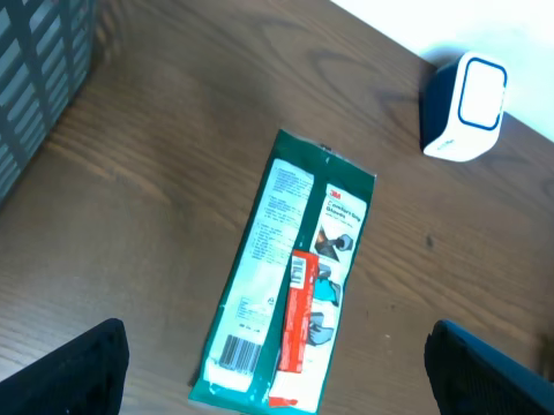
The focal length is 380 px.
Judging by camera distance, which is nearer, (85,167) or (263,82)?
(85,167)

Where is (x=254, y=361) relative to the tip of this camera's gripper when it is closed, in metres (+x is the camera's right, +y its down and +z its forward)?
(-0.021, 0.118, 0.273)

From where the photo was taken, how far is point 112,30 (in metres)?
0.392

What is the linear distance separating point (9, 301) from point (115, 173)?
14.3 centimetres

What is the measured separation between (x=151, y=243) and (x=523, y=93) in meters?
0.578

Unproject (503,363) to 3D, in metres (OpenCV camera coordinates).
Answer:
(0.042, 0.029, 0.070)

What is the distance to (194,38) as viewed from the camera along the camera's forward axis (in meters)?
0.426

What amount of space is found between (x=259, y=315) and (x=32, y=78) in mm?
277

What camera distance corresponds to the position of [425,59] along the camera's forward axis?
0.561m

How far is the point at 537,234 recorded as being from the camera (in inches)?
22.82

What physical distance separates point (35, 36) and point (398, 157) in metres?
0.419

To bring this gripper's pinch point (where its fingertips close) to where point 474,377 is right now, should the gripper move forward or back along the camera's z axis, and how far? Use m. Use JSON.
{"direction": "back", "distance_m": 0.021}

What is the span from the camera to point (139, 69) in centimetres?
39.5

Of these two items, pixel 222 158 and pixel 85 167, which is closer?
pixel 85 167

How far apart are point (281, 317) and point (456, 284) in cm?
26.2

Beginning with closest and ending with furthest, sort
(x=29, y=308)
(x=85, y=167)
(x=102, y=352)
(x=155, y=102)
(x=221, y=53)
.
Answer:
(x=102, y=352), (x=29, y=308), (x=85, y=167), (x=155, y=102), (x=221, y=53)

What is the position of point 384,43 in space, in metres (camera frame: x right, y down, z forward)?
(0.154, -0.235, 0.535)

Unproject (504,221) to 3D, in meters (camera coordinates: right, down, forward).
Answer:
(0.339, 0.022, 0.557)

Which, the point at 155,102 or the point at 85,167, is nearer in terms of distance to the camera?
the point at 85,167

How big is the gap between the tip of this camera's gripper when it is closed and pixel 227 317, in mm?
292

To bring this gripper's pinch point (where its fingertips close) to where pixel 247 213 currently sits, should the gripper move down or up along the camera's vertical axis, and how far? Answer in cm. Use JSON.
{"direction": "up", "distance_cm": 2.7}

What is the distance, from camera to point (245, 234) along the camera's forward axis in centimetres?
40.1

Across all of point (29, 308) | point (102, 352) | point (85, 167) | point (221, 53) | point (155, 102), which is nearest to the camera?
point (102, 352)

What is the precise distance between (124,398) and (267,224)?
0.211 meters

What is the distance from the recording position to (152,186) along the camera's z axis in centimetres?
37.8

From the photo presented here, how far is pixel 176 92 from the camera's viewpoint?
40.5 cm

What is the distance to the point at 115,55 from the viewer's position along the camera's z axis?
0.388 m
